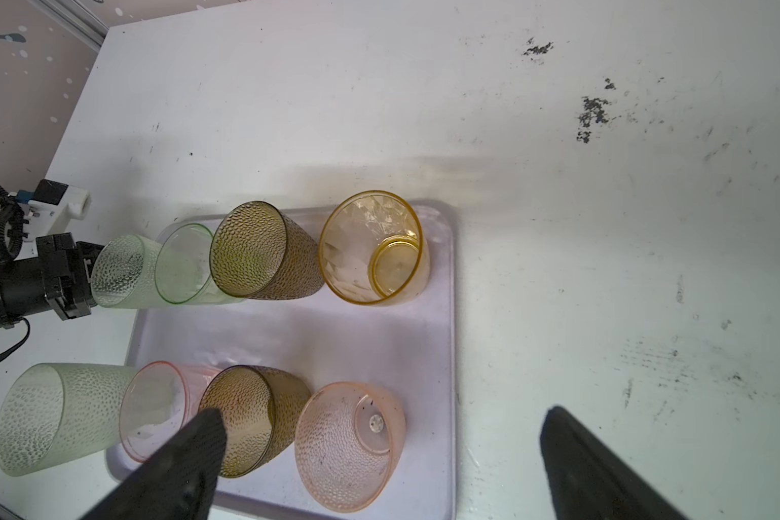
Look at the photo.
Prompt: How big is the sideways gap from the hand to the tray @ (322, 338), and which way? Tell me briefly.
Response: Roughly 2.3 inches left for the tray @ (322, 338).

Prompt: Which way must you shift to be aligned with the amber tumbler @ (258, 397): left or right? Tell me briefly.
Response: left

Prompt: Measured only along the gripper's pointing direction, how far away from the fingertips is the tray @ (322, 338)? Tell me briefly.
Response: Close to 7.8 inches.

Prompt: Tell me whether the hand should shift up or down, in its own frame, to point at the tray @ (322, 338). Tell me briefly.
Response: Shift down.

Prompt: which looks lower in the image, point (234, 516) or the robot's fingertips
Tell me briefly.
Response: In the image, point (234, 516) appears lower than the robot's fingertips.

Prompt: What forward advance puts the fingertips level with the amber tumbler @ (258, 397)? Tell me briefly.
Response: Roughly 4.9 inches ahead of the tips.

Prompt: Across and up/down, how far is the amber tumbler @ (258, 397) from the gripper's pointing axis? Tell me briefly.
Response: Move the gripper 3.8 inches left and 5.8 inches down.

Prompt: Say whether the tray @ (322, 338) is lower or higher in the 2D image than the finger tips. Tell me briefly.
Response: In the 2D image, the tray @ (322, 338) appears higher than the finger tips.

